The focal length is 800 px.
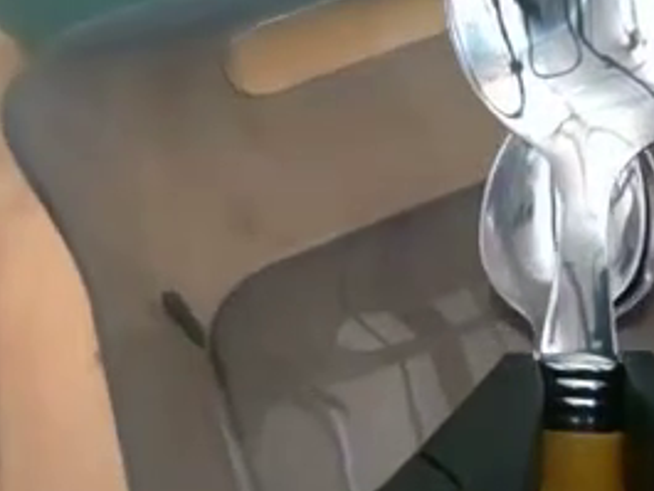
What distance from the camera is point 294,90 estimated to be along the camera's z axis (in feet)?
0.866

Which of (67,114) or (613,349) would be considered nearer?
(613,349)

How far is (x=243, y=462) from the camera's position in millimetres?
193

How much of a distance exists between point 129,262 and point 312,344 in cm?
6.2

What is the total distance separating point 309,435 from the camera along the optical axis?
191 millimetres

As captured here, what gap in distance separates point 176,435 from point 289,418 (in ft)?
0.090

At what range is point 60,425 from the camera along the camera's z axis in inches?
8.31

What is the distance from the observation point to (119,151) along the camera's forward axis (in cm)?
26.6

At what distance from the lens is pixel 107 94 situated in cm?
28.2

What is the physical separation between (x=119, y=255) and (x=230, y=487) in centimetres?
8.0

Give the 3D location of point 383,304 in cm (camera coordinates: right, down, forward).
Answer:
(1.5, 1.5, 20.8)

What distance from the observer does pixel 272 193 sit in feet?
0.788

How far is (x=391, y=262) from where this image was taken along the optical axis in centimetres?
21.5

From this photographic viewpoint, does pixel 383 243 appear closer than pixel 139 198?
Yes

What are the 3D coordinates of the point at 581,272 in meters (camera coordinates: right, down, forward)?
(0.034, 0.004, 0.102)

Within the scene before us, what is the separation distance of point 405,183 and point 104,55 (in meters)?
0.119

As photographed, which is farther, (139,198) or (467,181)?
(139,198)

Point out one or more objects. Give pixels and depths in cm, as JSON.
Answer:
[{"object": "orange-handled spoon", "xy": [586, 20], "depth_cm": 10.8}]
